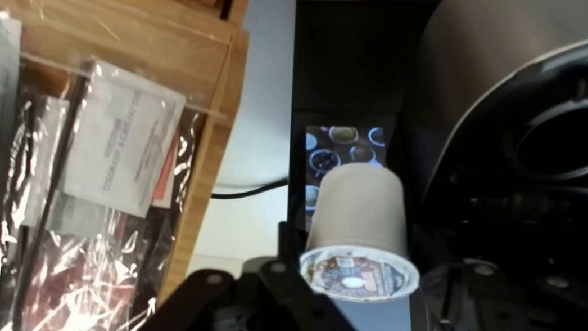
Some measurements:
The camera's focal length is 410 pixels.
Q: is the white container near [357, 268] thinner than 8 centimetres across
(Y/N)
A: Y
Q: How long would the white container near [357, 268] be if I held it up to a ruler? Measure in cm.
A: I make the white container near [357, 268] about 5.8 centimetres.
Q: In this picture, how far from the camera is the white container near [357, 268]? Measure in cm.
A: Somewhere near 15.9 centimetres.
